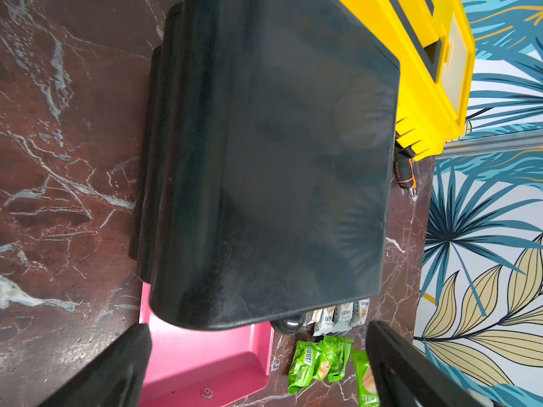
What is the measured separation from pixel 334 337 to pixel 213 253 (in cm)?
43.8

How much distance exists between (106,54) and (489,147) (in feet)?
3.081

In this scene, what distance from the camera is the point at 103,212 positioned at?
225 millimetres

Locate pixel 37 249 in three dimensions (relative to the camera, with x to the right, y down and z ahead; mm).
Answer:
(-215, 39, 195)

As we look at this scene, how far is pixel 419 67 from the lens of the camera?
0.801 ft

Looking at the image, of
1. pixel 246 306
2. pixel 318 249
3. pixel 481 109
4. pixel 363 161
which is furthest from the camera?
pixel 481 109

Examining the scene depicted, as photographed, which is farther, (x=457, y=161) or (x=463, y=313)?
(x=457, y=161)

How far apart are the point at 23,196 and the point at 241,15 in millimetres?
232

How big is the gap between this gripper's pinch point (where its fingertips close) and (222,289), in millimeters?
26

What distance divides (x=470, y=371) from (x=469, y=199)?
449 mm

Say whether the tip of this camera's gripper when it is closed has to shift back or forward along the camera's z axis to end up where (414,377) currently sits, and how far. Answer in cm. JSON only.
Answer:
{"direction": "back", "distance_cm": 2.4}

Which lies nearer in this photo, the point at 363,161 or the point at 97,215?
the point at 363,161

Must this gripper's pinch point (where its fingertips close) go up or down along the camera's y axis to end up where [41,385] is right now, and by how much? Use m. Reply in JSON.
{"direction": "down", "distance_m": 0.109}

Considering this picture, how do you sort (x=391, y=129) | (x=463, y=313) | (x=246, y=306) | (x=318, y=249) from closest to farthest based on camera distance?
(x=246, y=306), (x=318, y=249), (x=391, y=129), (x=463, y=313)

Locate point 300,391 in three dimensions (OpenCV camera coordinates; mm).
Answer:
(51, 321, 421)

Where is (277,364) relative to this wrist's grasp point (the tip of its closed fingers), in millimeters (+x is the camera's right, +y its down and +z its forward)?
(15, 202, 288)

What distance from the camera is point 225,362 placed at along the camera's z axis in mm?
313

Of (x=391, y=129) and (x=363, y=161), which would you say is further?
(x=391, y=129)

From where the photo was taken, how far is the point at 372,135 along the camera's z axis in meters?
0.187

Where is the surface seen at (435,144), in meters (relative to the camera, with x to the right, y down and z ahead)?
(0.233, -0.078, 0.341)

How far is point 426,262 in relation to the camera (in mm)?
780

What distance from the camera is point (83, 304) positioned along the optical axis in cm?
21.7

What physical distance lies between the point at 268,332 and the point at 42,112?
0.347 m

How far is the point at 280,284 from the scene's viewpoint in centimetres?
13.3

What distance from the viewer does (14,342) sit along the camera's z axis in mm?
188

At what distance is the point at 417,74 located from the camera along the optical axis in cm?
24.7

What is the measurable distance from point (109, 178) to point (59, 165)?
4.1 cm
